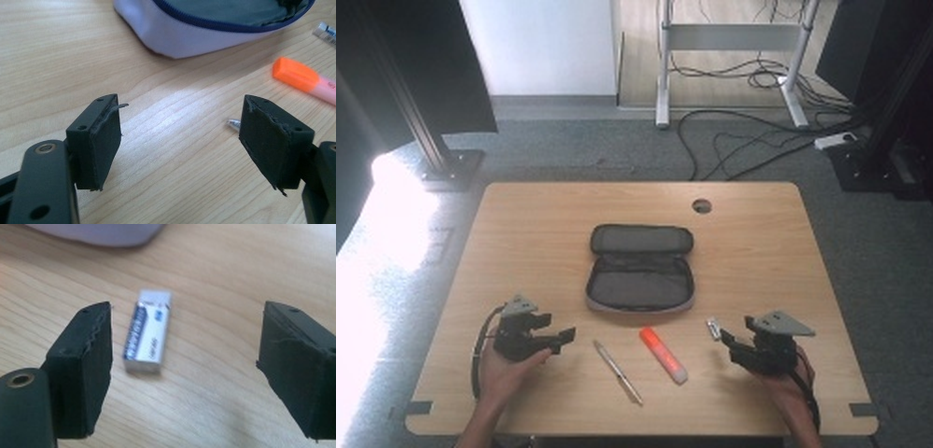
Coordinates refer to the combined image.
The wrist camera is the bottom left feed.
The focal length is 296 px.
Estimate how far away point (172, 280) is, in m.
0.180
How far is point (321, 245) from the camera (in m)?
0.192
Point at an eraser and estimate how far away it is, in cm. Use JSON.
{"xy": [148, 329], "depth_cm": 14.5}
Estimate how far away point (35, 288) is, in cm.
18.2
